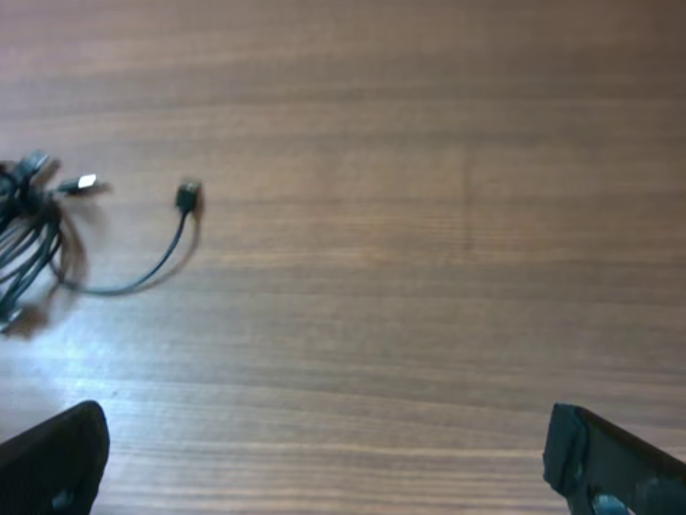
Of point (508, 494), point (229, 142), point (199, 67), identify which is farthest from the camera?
point (199, 67)

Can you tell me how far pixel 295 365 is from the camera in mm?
302

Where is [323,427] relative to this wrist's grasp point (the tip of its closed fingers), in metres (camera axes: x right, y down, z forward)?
(-0.010, 0.069, 0.189)

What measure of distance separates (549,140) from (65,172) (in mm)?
395

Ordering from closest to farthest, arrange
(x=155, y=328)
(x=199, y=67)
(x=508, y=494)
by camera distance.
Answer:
1. (x=508, y=494)
2. (x=155, y=328)
3. (x=199, y=67)

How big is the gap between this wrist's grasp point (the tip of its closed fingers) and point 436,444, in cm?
20.4

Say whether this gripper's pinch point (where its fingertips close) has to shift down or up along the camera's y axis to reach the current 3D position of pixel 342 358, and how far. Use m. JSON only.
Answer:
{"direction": "down", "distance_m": 0.031}

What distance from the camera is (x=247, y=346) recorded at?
1.015ft

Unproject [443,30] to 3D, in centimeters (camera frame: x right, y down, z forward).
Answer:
(9.1, -20.4, 41.7)

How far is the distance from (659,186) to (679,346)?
0.118 meters

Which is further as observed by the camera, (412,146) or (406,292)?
(412,146)

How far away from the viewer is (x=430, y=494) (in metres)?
0.265

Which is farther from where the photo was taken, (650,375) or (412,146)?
(412,146)

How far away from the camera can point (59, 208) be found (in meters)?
0.370

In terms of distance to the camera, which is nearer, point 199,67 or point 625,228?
point 625,228

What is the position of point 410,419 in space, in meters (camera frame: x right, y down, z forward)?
(0.041, 0.099, 0.282)

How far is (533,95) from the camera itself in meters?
0.378

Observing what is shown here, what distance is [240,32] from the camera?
17.26 inches

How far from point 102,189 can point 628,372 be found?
0.402m

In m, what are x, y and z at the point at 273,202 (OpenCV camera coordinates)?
(-0.053, -0.042, 0.355)

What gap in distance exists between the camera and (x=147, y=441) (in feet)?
0.947

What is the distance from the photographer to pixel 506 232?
1.079 feet

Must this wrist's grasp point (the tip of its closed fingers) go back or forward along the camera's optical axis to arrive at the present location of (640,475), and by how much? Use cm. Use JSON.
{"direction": "back", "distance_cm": 2.4}

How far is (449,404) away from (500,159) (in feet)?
0.614

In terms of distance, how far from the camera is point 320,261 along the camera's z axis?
331 millimetres

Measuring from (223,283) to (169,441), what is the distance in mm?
108

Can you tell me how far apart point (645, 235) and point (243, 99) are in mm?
329
